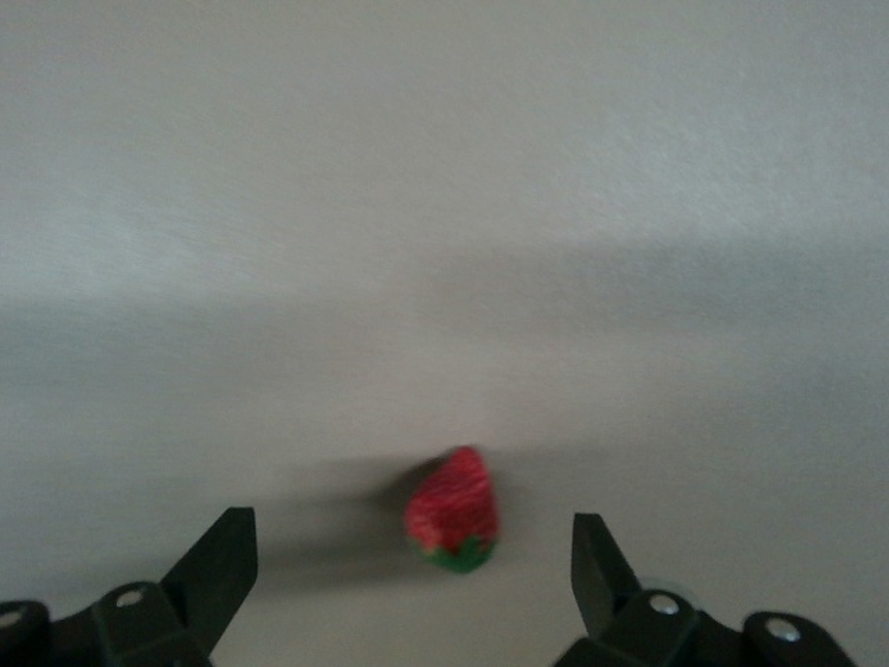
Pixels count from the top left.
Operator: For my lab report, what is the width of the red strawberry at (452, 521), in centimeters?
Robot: 3.0
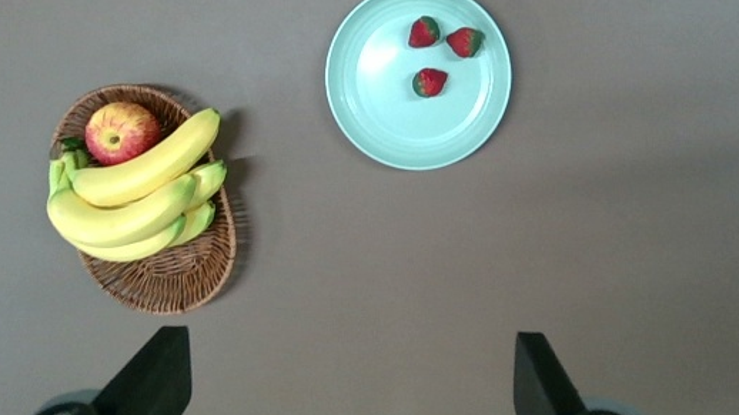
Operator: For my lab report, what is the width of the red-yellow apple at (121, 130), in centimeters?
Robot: 7.7
